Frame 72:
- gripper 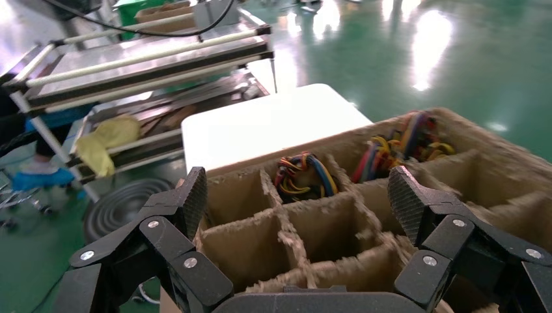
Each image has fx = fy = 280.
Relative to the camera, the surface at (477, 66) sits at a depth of 8 feet.
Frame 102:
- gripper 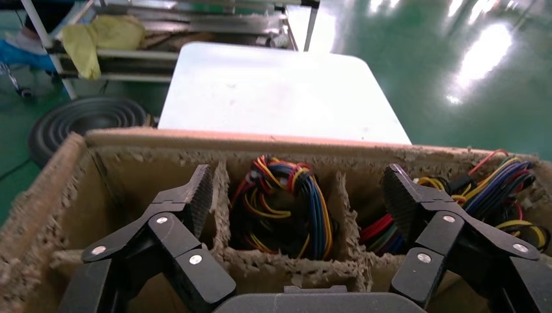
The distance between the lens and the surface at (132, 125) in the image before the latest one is 5 feet.
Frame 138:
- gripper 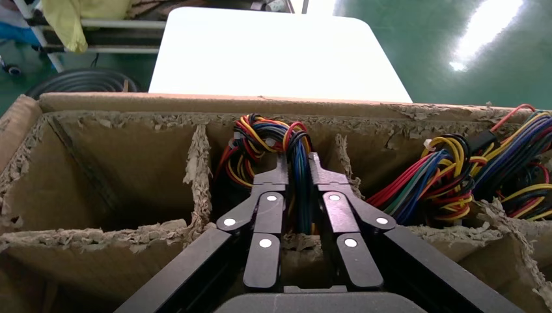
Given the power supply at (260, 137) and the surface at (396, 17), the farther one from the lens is the surface at (396, 17).
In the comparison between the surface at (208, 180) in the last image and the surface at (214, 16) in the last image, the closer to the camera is the surface at (208, 180) in the last image.
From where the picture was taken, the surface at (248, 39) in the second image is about 5 feet away.
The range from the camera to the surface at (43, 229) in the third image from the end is 6 feet.
